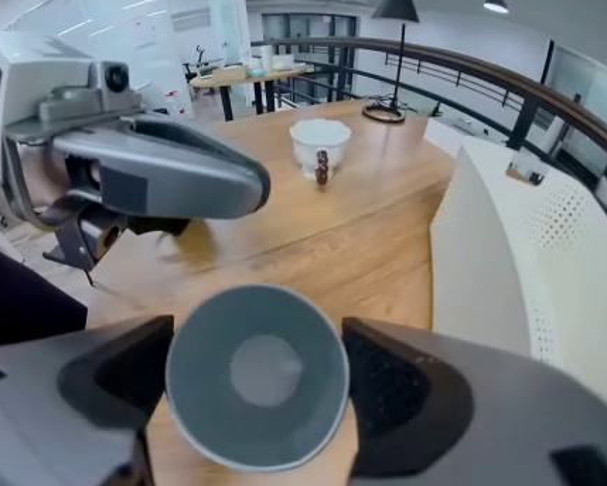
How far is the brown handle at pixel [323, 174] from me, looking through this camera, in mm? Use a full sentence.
The depth of the brown handle at pixel [323, 174] is 322 mm.
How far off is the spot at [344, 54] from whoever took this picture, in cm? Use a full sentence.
The spot at [344, 54] has a depth from the camera of 122.7 cm.
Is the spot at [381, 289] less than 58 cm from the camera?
Yes
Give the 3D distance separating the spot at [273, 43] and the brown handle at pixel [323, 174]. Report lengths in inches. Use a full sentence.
The estimated distance from the brown handle at pixel [323, 174] to the spot at [273, 43] is 108.1 in.
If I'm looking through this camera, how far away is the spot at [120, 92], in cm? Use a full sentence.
The range from the camera to the spot at [120, 92] is 7.9 cm.
